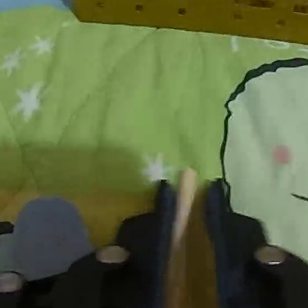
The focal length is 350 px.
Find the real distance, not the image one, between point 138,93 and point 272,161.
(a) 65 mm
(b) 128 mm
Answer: a
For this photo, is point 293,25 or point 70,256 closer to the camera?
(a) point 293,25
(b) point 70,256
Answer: b
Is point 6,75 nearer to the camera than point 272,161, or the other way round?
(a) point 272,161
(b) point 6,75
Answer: a
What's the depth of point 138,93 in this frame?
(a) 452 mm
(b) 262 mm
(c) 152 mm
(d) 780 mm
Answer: c
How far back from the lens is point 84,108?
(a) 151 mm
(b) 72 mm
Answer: a
